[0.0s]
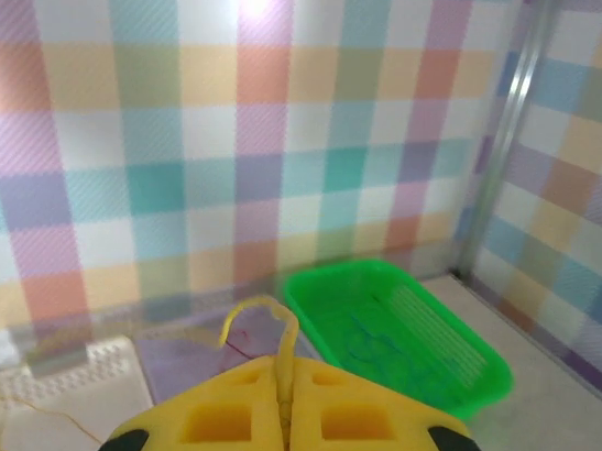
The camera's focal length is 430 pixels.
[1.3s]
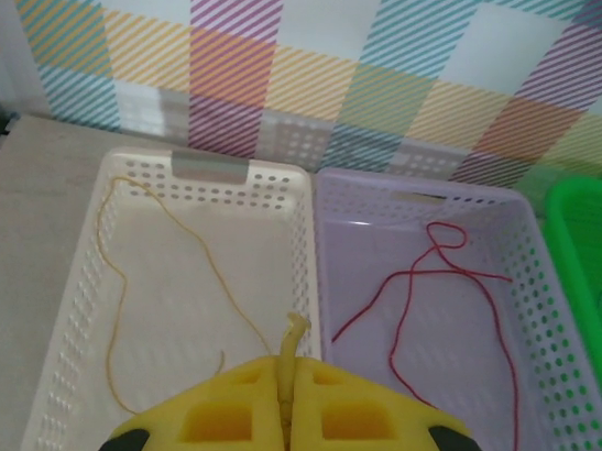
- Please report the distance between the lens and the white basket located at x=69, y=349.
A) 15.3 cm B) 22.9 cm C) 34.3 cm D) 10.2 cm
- C) 34.3 cm
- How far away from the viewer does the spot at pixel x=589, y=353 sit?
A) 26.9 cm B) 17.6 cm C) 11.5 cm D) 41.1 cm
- D) 41.1 cm
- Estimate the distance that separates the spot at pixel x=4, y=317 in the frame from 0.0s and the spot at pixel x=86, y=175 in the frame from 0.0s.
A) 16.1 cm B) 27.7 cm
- B) 27.7 cm
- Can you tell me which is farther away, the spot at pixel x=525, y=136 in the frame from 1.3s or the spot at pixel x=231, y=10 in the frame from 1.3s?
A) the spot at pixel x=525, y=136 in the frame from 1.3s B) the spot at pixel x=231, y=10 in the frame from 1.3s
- A) the spot at pixel x=525, y=136 in the frame from 1.3s
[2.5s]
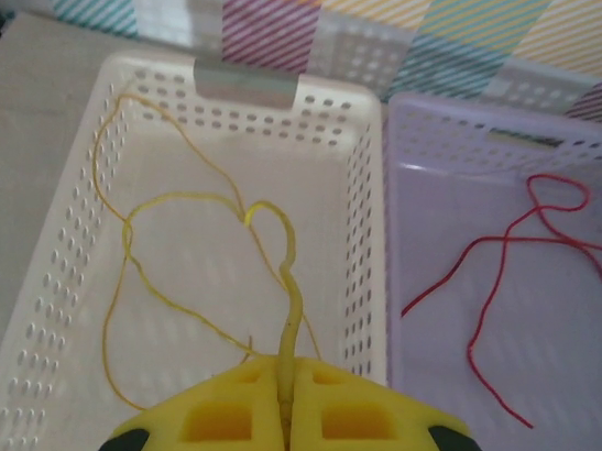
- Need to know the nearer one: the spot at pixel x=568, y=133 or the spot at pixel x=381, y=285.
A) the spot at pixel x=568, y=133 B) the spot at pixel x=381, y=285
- B) the spot at pixel x=381, y=285
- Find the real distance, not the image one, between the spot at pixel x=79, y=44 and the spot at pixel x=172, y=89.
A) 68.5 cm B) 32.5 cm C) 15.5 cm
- C) 15.5 cm
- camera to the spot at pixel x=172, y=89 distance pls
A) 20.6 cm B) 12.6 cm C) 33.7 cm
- C) 33.7 cm
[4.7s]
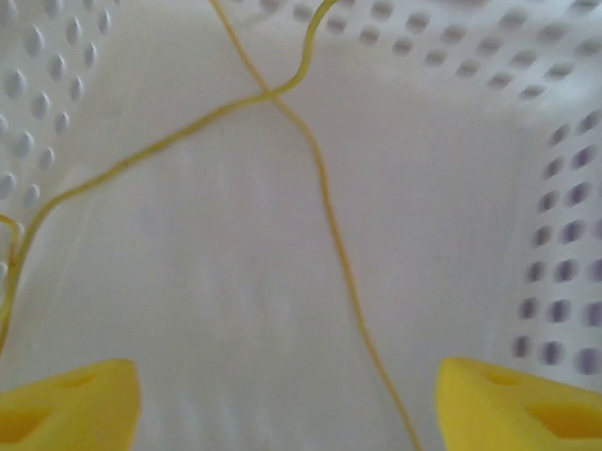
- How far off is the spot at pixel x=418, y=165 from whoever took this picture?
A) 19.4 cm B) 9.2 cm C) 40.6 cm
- A) 19.4 cm
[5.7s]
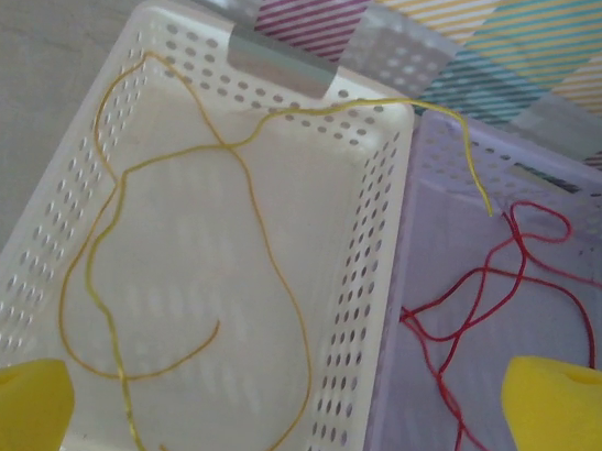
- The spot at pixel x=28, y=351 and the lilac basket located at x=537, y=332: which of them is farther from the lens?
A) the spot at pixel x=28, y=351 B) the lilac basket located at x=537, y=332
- B) the lilac basket located at x=537, y=332
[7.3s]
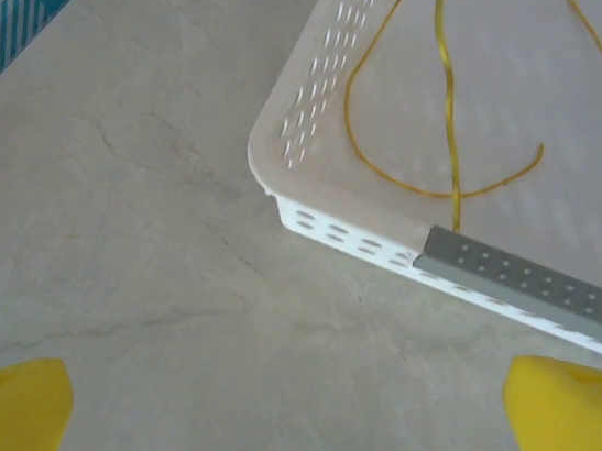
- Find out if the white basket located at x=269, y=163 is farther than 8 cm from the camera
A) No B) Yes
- B) Yes
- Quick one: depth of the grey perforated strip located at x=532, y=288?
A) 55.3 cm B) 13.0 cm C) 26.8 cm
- B) 13.0 cm
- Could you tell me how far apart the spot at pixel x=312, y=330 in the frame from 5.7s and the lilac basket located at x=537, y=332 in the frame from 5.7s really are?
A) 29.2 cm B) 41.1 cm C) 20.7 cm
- C) 20.7 cm
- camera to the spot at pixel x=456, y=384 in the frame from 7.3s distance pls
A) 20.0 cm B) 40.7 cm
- A) 20.0 cm
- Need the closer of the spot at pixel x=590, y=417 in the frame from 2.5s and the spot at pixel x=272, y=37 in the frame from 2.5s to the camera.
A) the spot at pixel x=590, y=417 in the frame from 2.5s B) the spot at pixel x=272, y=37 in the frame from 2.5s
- A) the spot at pixel x=590, y=417 in the frame from 2.5s
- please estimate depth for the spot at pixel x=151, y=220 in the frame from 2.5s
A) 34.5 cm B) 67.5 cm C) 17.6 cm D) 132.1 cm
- A) 34.5 cm
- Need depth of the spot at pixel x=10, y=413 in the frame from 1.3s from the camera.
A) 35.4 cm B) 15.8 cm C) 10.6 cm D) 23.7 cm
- A) 35.4 cm
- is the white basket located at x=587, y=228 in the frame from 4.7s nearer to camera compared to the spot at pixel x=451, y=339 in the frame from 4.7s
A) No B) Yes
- B) Yes
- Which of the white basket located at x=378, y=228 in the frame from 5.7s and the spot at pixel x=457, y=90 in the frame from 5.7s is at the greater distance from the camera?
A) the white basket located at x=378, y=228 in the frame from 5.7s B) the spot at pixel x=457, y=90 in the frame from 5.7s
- B) the spot at pixel x=457, y=90 in the frame from 5.7s
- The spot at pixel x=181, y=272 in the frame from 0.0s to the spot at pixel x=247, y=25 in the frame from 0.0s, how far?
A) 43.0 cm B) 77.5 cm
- A) 43.0 cm
